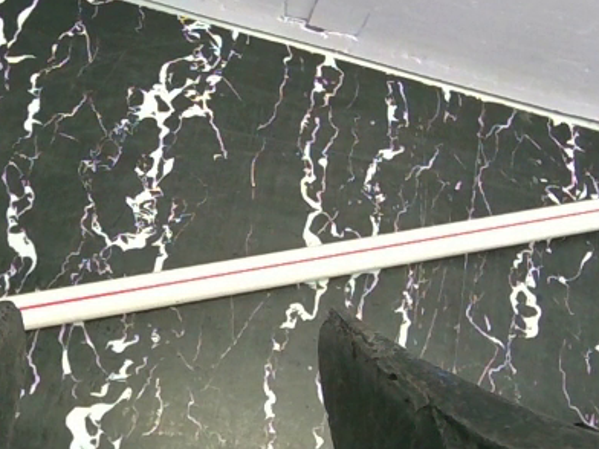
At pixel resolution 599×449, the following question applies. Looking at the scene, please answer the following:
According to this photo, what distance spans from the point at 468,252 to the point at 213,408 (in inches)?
9.20

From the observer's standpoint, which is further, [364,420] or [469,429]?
[364,420]

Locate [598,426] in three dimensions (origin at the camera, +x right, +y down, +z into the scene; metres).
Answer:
(0.217, 0.150, 0.529)

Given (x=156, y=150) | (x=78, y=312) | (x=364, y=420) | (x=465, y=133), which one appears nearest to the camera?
(x=364, y=420)

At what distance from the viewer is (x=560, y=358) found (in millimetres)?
540

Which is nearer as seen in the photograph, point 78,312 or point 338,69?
point 78,312

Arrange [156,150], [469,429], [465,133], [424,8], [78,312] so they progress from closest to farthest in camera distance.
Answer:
[469,429] → [78,312] → [156,150] → [424,8] → [465,133]

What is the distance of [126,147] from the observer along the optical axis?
503 millimetres

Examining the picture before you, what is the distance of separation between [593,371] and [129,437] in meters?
0.35

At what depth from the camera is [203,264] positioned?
48.7cm

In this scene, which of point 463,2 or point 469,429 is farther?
point 463,2

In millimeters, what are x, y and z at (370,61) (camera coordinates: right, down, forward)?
(58, -140, 592)

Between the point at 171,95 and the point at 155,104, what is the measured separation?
0.02 meters

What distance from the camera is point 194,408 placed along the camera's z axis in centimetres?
45.0

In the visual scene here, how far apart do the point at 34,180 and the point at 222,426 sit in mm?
227

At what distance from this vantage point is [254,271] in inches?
18.73

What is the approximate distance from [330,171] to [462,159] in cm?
11.5

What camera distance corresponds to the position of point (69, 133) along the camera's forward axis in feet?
1.62

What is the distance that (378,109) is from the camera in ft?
1.89

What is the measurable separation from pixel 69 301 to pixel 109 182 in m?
0.10

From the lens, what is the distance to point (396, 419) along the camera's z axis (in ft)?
0.32

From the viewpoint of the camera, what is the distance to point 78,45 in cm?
52.3

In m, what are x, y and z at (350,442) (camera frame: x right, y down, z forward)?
(0.009, 0.040, 0.123)
